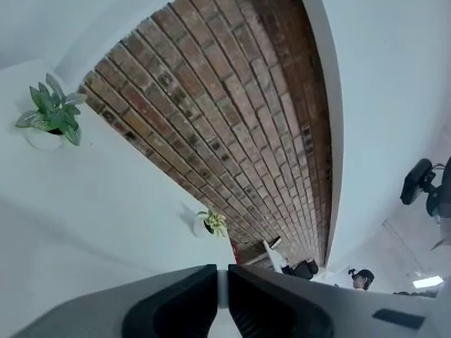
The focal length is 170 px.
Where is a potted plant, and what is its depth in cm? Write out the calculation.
Position in the image: (210, 222)
Endpoints: (194, 222), (225, 222)
Apparent size = 225 - 194 = 31 px
True size ≈ 8.2 cm
Depth = focal length · true size / apparent size = 170 · 8.2 / 31 = 45.0 cm
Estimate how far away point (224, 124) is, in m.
0.63
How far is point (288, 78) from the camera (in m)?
0.56
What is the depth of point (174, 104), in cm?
53.1
